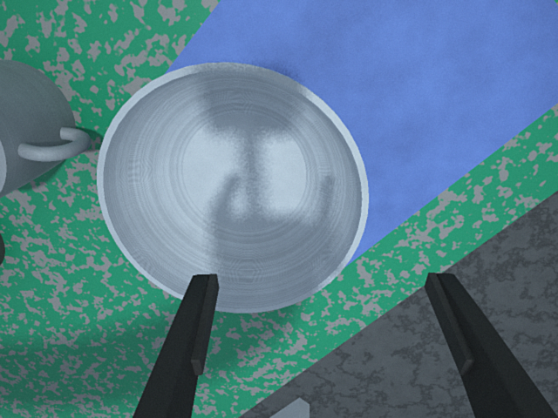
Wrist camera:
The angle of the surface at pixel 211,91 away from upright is 39 deg.
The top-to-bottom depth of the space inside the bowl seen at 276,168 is 0.063 meters.
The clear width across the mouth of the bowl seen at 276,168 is 0.182 meters.
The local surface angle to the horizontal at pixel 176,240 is 53 deg.
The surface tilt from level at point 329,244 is 65 deg.
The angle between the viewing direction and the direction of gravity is 26 deg.
